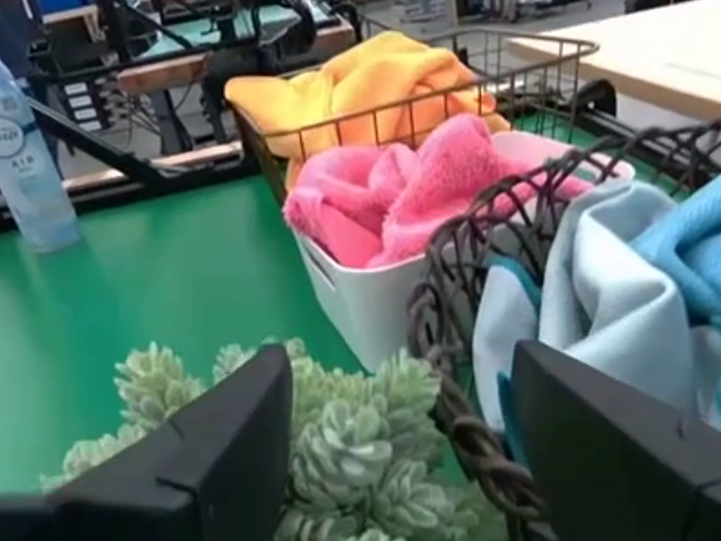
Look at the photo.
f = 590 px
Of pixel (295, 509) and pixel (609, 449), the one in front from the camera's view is pixel (609, 449).
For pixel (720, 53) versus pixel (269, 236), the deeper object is pixel (720, 53).
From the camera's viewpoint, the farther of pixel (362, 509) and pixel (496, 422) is pixel (496, 422).
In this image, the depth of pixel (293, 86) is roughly 53 centimetres.
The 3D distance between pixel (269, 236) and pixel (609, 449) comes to 51 centimetres.
